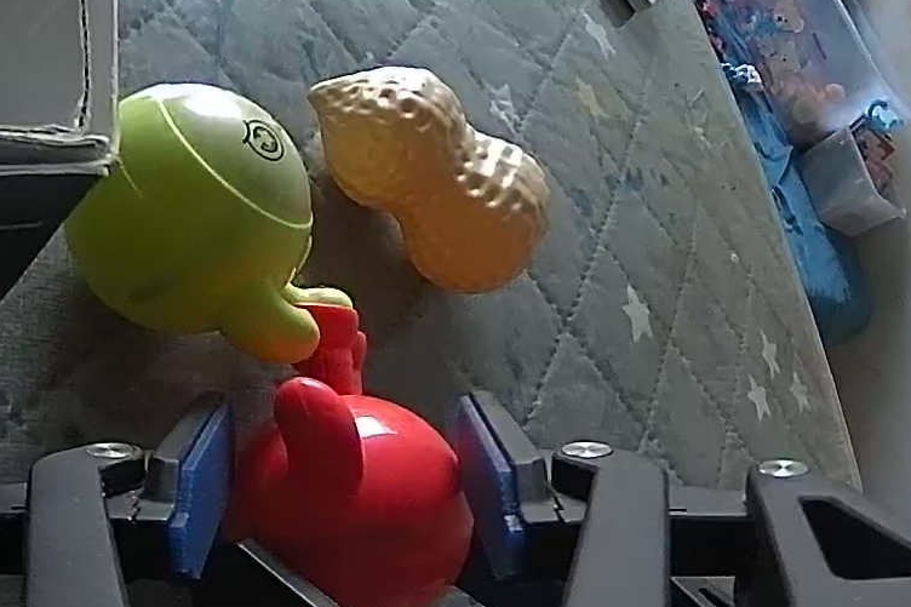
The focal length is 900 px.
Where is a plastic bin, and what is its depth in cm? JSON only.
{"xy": [798, 21], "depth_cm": 166.9}
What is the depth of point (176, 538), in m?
0.099
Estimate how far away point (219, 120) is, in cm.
16.0
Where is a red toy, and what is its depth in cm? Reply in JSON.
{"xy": [348, 486], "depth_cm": 13.7}
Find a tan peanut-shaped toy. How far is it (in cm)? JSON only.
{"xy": [469, 195], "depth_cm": 23.2}
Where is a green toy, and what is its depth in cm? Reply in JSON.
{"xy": [193, 240], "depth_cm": 15.7}
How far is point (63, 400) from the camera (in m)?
0.170
